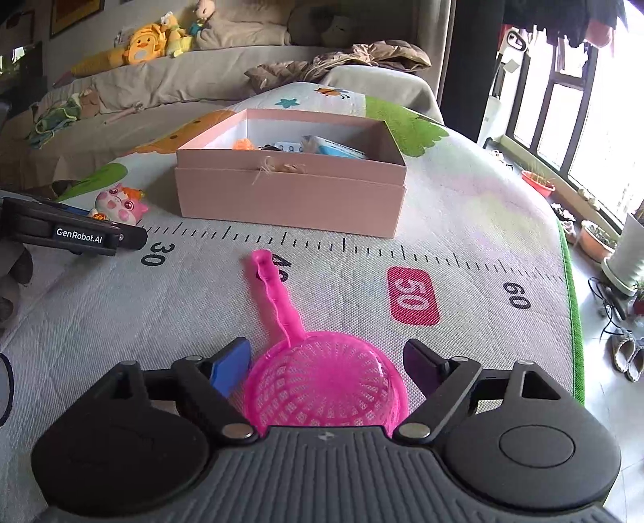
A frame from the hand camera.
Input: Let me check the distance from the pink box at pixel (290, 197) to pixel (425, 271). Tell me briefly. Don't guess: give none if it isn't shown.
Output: distance from the pink box at pixel (290, 197) to pixel (425, 271) is roughly 4.9 inches
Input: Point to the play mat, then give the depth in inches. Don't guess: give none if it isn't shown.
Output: (463, 225), 11.7 inches
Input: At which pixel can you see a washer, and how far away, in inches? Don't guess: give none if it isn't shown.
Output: none
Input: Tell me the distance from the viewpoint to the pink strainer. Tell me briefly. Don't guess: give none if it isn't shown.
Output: The estimated depth of the pink strainer from the camera is 4.6 inches.
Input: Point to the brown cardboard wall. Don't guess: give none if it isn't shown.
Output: none
